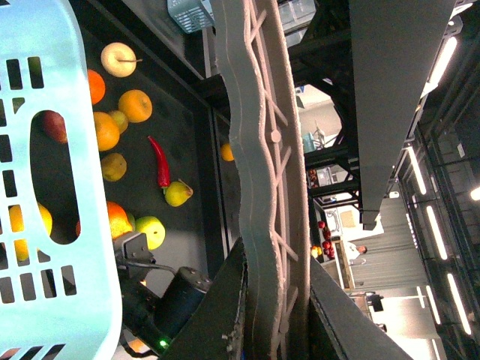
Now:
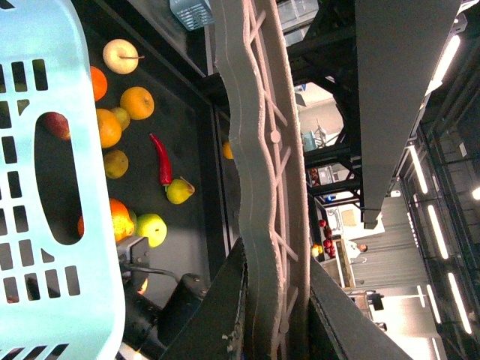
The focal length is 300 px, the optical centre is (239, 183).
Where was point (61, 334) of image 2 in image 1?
[58, 334]
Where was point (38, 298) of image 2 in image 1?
[34, 298]
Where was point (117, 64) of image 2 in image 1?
[115, 67]
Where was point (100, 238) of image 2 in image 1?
[97, 241]
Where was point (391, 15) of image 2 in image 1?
[386, 18]
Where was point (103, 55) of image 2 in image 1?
[101, 58]
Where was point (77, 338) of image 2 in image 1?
[74, 338]
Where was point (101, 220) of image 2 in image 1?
[98, 223]
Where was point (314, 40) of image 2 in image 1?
[312, 42]
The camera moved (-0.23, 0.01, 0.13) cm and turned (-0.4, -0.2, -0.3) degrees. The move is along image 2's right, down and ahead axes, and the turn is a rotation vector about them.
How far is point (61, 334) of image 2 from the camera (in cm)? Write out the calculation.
Match in image 1: (58, 334)
Lens distortion: small
With the camera's turn undone = (58, 334) rotated by (0.4, 0.2, 0.3) degrees = (59, 330)
Parallax in y = 330 - 334 = -4 px, too small to triangulate
Depth ≈ 23.4 cm
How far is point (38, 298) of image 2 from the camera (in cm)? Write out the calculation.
Match in image 1: (34, 298)
Lens distortion: small
With the camera's turn undone = (34, 298) rotated by (0.4, 0.2, 0.3) degrees = (35, 294)
Parallax in y = 294 - 298 = -4 px, too small to triangulate
Depth ≈ 25.7 cm
